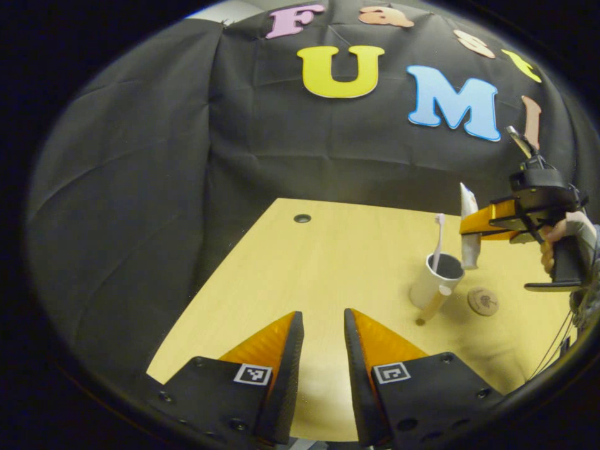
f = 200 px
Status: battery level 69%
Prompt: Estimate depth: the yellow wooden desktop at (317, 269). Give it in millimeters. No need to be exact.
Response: 468 millimeters

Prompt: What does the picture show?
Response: A gripper's two jaws face a wooden table with a cup holding a toothbrush, while a hand holds another gripper at the right and colourful letters hang on a dark cloth behind.

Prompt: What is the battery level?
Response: The battery level is 69%.

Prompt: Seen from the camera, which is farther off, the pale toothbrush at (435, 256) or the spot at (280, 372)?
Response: the pale toothbrush at (435, 256)

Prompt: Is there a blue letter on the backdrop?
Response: Yes, there is.

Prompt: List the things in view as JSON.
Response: ["table", "cup", "toothbrush", "round wooden disc", "hand-held gripper", "white tube-like object", "hand", "colourful letters", "dark cloth backdrop", "gripper jaws"]

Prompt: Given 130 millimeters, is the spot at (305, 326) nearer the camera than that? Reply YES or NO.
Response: NO

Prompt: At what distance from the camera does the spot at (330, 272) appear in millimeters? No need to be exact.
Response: 456 millimeters

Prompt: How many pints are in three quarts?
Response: There are six pints in three quarts.

